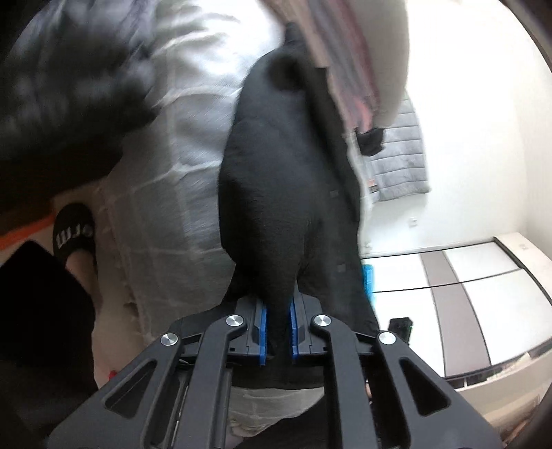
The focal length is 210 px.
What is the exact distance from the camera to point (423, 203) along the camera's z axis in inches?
75.47

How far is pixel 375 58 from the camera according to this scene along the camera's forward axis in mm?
570

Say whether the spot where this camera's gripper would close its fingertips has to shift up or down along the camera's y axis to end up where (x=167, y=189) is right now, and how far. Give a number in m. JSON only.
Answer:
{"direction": "up", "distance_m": 0.065}

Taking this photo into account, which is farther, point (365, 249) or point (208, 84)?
point (365, 249)

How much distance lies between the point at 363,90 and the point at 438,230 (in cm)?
197.6

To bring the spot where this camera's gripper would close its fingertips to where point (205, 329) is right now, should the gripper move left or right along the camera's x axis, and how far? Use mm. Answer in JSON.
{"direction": "left", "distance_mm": 28}

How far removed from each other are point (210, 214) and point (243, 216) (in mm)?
72

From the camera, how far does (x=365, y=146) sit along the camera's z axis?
1451mm

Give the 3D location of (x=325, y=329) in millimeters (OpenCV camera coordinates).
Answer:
(19, 39, 72)

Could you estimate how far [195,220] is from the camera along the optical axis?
0.544ft

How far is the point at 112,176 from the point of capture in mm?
185

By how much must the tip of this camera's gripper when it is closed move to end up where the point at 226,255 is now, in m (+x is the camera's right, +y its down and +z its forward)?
(-0.040, -0.010, 0.045)

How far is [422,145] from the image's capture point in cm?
169.5

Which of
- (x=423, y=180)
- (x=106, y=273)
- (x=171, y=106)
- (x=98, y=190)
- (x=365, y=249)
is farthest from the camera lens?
(x=365, y=249)

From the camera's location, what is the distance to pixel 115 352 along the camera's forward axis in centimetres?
29.0

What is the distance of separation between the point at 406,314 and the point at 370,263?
101.3 cm

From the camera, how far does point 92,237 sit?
0.301 metres

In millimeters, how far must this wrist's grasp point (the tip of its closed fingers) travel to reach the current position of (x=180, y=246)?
97

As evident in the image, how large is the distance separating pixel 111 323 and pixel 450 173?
272.0cm

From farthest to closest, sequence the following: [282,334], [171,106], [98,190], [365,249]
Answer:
[365,249]
[98,190]
[171,106]
[282,334]

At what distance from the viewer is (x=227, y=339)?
0.221 ft

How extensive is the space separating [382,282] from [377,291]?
15.3 cm

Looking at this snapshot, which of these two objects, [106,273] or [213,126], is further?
[106,273]

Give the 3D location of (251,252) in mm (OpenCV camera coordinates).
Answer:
(-11, 12, 99)

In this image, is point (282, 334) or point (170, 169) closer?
point (282, 334)

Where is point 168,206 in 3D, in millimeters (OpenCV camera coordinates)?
(-90, -17, 166)

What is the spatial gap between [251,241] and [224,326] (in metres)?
0.042
